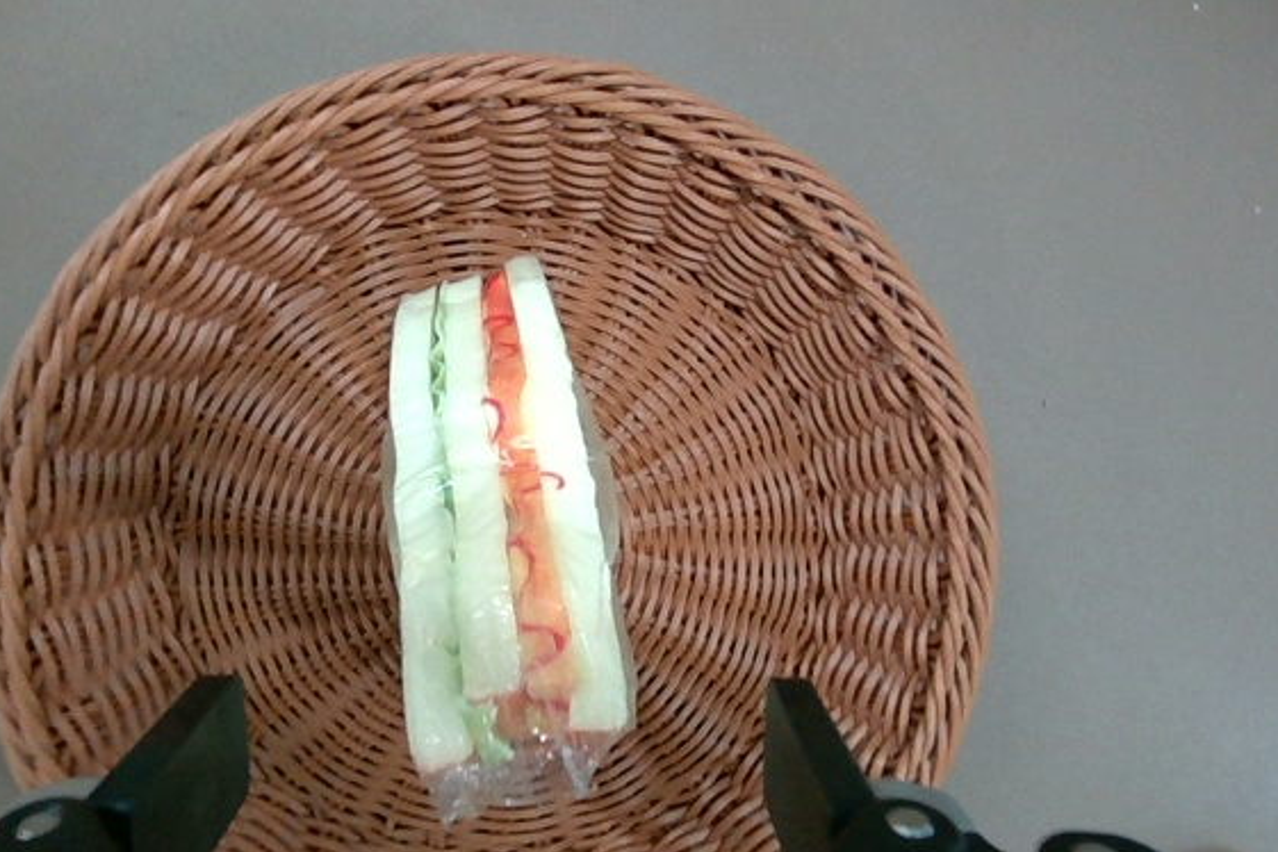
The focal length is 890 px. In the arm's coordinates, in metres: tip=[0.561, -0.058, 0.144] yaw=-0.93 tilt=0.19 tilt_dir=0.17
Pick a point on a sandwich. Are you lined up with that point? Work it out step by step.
Sandwich: at (506, 538)
Where the gripper would land: (510, 666)
Offset right in the image: about 0.000 m
Offset up in the image: about 0.024 m
Image right, in the arm's axes = (cos(yaw), sin(yaw)) = (cos(-0.93), sin(-0.93)) = (0.598, -0.802)
Image up, in the arm's axes = (-sin(yaw), cos(yaw)) = (0.802, 0.598)
Move = offset right * image right + offset up * image up = 0.000 * (0.598, -0.802) + 0.024 * (0.802, 0.598) = (0.019, 0.014) m
Goal = tip + move = (0.561, -0.058) + (0.019, 0.014) = (0.580, -0.044) m
Distance to move = sqrt(0.019^2 + 0.014^2) = 0.024 m
Lined up (within 0.02 m)? 0.024 >= 0.02, so no
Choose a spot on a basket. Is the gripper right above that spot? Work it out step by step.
Basket: at (142, 445)
Where the gripper would land: (510, 666)
Offset right in the image: about -0.112 m
Offset up in the image: about 0.044 m
Image right, in the arm's axes = (cos(yaw), sin(yaw)) = (cos(-0.93), sin(-0.93)) = (0.598, -0.802)
Image up, in the arm's axes = (-sin(yaw), cos(yaw)) = (0.802, 0.598)
Move = offset right * image right + offset up * image up = -0.112 * (0.598, -0.802) + 0.044 * (0.802, 0.598) = (-0.032, 0.116) m
Goal = tip + move = (0.561, -0.058) + (-0.032, 0.116) = (0.529, 0.058) m
Distance to move = sqrt((-0.032)^2 + 0.116^2) = 0.120 m
Lined up (within 0.02 m)? 0.120 >= 0.02, so no
